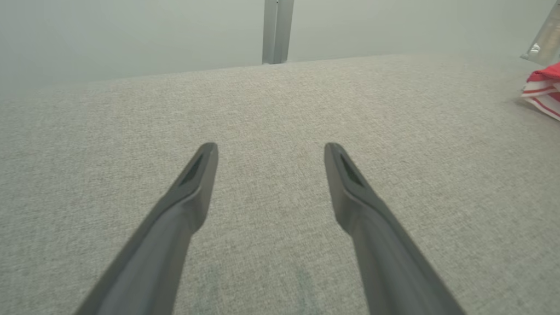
From where this photo was taken, how far away is the grey post at (283,4)? Tell me briefly.
60.5 cm from the camera.
which is nearer, the spot at pixel (264,307) or the spot at pixel (554,218)
Tell me briefly.
The closer one is the spot at pixel (264,307).
Which is the more faraway one, the spot at pixel (102,116) or the spot at pixel (238,89)? Tell me briefly.
The spot at pixel (238,89) is further away.
How far is the spot at pixel (185,182) from where the picture was taken? Tell me briefly.
About 8.3 cm.
Need depth of the spot at pixel (1,3) from the camera. Tell me briefly.
I'd say 40.2 cm.
For this image, determine the depth of the spot at pixel (384,235). Tell me briefly.
It's about 7.0 cm away.
